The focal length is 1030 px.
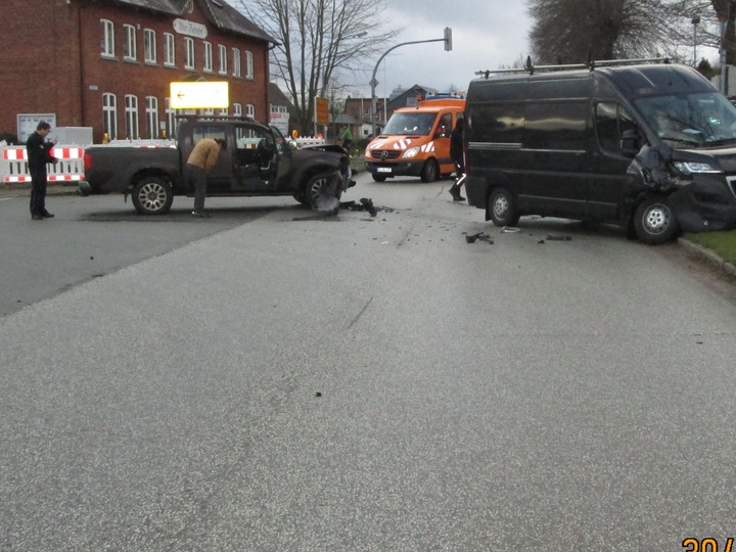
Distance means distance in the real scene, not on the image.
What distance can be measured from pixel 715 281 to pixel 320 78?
4789cm

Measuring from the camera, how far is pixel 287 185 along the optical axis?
20835 millimetres

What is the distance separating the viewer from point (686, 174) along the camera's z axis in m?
14.1

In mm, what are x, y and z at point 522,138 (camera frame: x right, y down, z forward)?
(2541, -2256, 16735)

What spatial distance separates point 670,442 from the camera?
5.38m

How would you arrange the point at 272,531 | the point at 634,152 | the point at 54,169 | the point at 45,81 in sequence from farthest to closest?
the point at 45,81 > the point at 54,169 > the point at 634,152 > the point at 272,531

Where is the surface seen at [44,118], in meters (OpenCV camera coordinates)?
(-12.48, -6.14, 40.70)

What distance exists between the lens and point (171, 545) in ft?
13.9

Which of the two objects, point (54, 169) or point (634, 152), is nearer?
point (634, 152)

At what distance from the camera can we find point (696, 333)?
8365 millimetres

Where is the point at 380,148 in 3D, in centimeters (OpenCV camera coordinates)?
(41, -401, 3242)

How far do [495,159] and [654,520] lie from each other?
1349 cm

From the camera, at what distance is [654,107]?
14747mm

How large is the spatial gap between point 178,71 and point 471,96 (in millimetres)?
36325

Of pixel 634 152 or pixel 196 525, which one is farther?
pixel 634 152

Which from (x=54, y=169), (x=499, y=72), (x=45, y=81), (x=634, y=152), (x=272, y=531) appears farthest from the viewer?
(x=45, y=81)

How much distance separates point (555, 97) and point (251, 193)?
7291mm

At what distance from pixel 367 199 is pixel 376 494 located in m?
16.1

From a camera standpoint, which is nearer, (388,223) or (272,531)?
(272,531)

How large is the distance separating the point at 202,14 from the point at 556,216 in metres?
41.7

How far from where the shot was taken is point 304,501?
4.68m

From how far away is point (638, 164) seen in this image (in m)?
14.4

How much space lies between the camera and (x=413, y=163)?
107 feet
